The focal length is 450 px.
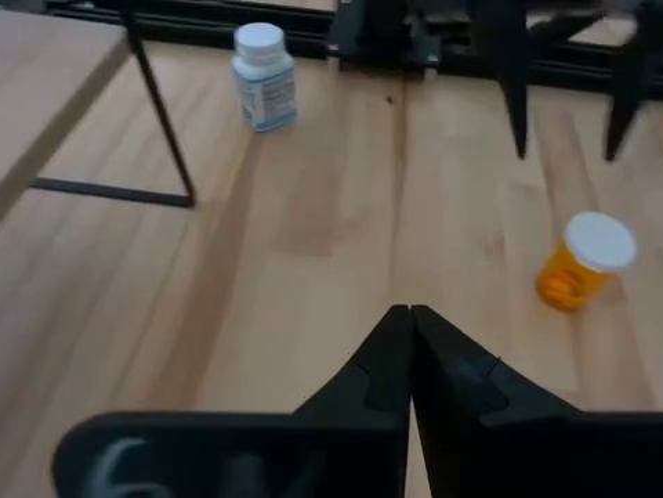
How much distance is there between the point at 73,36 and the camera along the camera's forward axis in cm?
25.2

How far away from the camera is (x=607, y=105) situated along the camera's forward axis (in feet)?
1.533

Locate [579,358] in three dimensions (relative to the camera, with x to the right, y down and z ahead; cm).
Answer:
(17.2, 7.6, 29.3)

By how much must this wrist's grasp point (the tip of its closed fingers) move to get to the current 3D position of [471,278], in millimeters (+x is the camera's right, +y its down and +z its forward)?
(87, 3, 226)

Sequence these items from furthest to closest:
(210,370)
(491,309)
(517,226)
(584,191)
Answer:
(584,191) > (517,226) > (491,309) > (210,370)

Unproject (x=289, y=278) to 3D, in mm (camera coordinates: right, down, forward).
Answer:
(-30, 22, 334)

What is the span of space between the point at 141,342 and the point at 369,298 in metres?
0.155

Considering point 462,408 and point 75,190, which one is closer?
point 462,408

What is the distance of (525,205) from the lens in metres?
0.378

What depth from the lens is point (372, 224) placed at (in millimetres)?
365

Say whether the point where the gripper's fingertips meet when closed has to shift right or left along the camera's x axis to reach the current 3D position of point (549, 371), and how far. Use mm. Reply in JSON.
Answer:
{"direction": "right", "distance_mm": 127}

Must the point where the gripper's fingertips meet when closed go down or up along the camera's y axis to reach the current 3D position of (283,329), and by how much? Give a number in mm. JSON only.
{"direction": "down", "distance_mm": 35}

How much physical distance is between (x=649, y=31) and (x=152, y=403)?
340mm

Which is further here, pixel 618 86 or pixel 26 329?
pixel 26 329

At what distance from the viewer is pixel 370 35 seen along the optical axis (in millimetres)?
482

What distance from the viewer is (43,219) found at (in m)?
0.368

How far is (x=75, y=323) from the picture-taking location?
31.4 cm

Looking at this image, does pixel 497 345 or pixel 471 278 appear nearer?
pixel 497 345

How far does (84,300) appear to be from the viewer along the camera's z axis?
0.324m

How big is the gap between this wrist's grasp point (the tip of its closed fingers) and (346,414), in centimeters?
5.3

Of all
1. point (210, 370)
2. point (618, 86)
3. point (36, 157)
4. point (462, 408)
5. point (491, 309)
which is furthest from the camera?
point (491, 309)

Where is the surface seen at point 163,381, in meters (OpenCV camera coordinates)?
(-0.104, 0.083, 0.289)

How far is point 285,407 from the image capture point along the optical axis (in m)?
0.278

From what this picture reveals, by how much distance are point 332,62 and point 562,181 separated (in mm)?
271

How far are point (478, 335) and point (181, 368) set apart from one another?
0.652ft

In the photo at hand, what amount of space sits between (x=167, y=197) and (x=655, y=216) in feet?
1.388

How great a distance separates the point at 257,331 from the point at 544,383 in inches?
7.71
